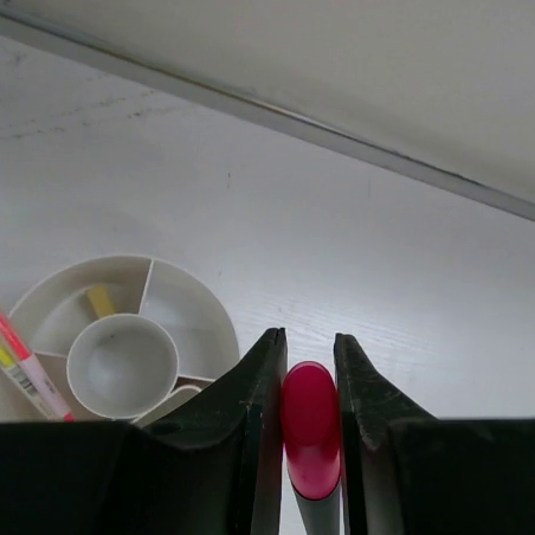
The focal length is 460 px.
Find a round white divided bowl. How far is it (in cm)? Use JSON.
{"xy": [122, 361], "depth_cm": 29.2}
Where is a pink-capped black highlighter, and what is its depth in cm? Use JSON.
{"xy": [309, 391], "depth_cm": 12.1}
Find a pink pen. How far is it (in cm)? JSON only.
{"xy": [30, 366], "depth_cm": 27.1}
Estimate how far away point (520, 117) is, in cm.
44.6
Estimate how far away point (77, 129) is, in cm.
39.9
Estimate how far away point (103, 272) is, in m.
0.327
